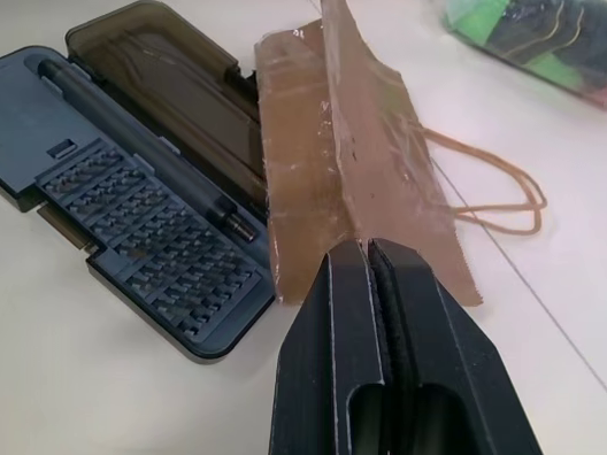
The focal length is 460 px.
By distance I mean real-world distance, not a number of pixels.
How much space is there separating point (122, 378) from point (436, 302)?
0.565 ft

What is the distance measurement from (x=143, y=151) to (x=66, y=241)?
6.2cm

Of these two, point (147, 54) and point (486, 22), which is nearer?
point (147, 54)

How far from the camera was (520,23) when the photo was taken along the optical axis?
43.1cm

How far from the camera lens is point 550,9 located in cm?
42.0

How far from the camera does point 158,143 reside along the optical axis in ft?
0.82

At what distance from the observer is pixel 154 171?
0.24 m

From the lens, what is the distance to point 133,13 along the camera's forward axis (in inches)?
11.82

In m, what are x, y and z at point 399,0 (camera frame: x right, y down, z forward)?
(0.103, -0.244, 0.486)

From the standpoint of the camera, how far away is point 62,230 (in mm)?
219

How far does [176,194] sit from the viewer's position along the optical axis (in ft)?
0.79

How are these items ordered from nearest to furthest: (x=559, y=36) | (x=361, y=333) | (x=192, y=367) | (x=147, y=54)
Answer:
(x=361, y=333) < (x=192, y=367) < (x=147, y=54) < (x=559, y=36)

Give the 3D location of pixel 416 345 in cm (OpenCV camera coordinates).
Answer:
(1.6, 1.6, 6.2)

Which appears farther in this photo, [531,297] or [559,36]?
[559,36]

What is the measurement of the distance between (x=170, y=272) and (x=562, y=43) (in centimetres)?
43.8

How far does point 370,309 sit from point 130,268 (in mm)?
171

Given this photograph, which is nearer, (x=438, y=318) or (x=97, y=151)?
(x=438, y=318)

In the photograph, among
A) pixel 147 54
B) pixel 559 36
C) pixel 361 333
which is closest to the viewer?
pixel 361 333

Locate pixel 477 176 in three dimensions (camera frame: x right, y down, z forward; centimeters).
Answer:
(14.1, -4.1, 36.8)

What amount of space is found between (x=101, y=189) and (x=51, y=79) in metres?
0.08

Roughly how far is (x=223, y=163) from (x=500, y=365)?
218 millimetres

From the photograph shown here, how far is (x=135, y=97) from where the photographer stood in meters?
0.27

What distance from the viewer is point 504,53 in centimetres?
46.1
